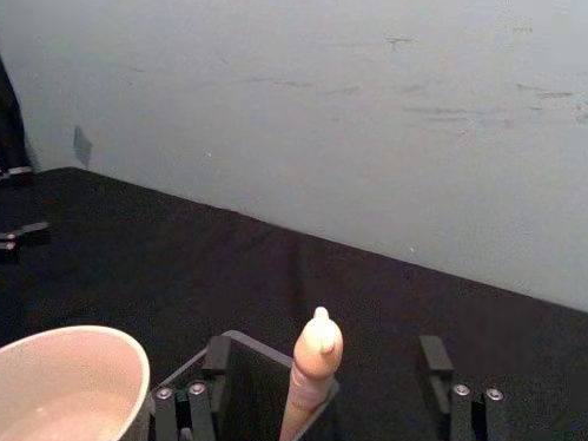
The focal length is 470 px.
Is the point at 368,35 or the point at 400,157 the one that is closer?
the point at 368,35

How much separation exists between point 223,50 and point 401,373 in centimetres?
38.8

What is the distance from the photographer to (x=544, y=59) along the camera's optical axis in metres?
0.33

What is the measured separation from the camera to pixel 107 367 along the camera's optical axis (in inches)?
12.45

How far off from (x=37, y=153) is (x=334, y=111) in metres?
0.74

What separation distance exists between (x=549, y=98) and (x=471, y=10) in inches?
3.56

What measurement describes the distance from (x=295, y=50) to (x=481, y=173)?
21.9 cm

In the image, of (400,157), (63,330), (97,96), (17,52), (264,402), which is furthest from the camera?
(17,52)

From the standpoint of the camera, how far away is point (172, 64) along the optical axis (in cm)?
58.4

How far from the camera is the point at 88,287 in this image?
0.50 m

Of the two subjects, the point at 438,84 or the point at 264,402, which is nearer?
the point at 264,402

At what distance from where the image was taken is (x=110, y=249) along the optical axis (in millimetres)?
566

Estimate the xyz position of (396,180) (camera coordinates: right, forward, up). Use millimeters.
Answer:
(102, 457, 39)

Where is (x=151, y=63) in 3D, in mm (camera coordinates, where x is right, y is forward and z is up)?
(-188, 609, 208)

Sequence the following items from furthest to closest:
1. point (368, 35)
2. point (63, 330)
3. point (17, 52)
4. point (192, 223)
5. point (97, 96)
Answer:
point (17, 52) → point (97, 96) → point (192, 223) → point (368, 35) → point (63, 330)

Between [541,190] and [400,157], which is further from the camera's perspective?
[400,157]

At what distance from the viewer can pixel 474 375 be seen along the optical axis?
338 mm

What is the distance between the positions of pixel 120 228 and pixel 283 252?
0.24 m

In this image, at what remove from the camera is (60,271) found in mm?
533

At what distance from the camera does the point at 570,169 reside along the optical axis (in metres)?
0.36

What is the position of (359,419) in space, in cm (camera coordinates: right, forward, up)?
(4.5, 31.8, -13.5)

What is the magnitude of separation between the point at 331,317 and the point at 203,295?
0.13m

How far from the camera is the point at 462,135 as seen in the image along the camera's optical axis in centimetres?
39.7
